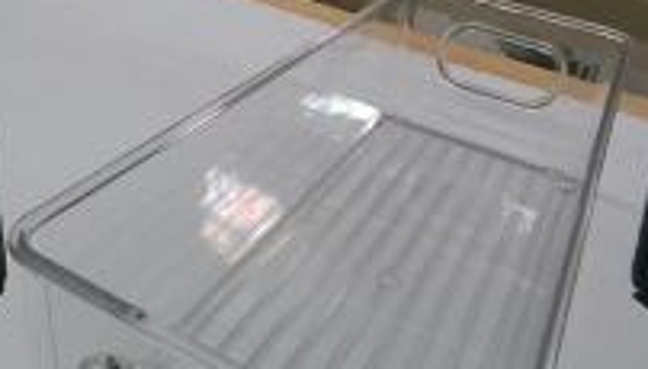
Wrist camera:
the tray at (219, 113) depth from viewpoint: 19.1 cm
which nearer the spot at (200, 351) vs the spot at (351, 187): The spot at (200, 351)
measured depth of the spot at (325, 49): 24.8 cm
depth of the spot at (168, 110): 33.2 cm
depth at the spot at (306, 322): 22.8 cm
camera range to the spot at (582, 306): 26.2 cm
